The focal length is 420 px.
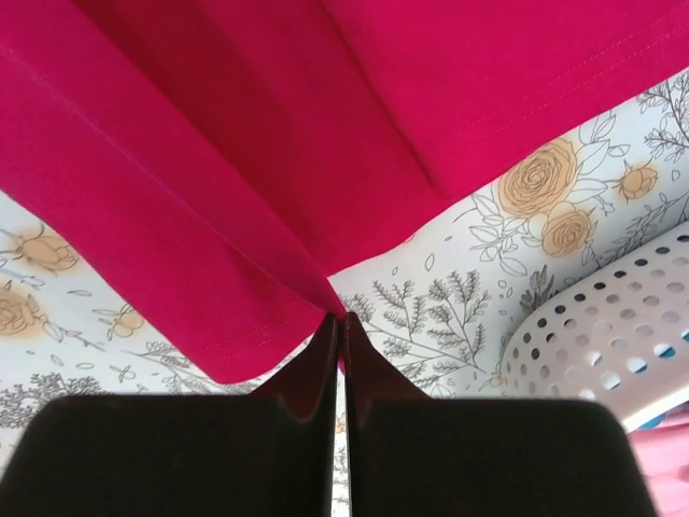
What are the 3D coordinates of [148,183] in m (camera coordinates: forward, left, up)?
(0.152, 0.071, 0.029)

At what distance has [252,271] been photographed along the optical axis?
0.588 feet

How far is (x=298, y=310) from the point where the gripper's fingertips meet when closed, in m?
0.048

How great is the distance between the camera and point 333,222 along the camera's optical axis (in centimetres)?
17.7

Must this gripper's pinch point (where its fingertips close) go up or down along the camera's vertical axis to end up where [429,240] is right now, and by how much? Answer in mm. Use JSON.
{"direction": "up", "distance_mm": 30}

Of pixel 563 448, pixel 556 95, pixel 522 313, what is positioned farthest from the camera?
pixel 522 313

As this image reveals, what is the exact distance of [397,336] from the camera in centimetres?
23.2

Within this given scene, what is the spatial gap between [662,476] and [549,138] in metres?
0.224

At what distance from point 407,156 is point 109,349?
0.164 m

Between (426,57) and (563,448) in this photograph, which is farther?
(426,57)

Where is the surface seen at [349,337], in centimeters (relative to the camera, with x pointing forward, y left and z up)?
(11.3, -0.1, -2.0)

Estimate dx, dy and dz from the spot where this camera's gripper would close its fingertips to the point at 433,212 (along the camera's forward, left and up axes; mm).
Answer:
(37, -40, 41)

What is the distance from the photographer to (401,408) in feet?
0.108

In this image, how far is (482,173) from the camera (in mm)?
175

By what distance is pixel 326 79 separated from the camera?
0.480 feet

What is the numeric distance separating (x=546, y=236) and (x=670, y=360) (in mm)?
75

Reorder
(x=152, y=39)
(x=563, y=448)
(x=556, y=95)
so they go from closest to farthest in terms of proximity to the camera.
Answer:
(x=563, y=448), (x=152, y=39), (x=556, y=95)

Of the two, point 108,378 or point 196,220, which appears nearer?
point 196,220

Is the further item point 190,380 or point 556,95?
point 190,380

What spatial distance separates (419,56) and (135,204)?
115mm

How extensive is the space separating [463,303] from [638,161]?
0.348ft

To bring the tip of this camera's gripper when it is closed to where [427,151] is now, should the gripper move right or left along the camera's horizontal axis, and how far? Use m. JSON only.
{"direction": "right", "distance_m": 0.034}

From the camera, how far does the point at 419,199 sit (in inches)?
7.06

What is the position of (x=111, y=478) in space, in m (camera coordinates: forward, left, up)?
(0.030, 0.017, -0.015)

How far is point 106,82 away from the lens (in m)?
0.132

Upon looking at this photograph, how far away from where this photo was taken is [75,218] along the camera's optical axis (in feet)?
0.510
